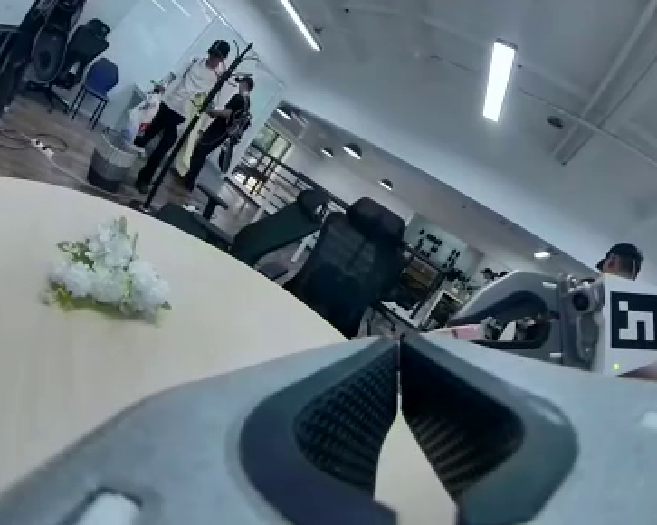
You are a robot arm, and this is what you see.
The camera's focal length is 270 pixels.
Input: Pixel 201,107 from pixel 473,267, distance in m?
Output: About 4.68 m.
Input: If you measured straight from pixel 596,290 to pixel 466,8 with a ruler, what would you get in m?
Output: About 3.59 m.
Input: Report the point-to-point distance between pixel 428,292 and pixel 158,263. (Unit: m)
Output: About 3.93 m.
Input: What's the camera's distance to pixel 379,292 in m?
Output: About 1.53 m.
Input: What depth would a depth sensor at the camera report for pixel 201,107 in m?
Output: About 2.07 m.
Input: Give the depth of pixel 158,263 relative to the camera. (Unit: m)
Output: About 0.59 m.
Input: the camera and pixel 596,290 less than 0.4 m apart? (Y/N)
Output: Y.
Input: camera to pixel 473,267 distance pls
(Unit: m)
Output: About 4.54 m.
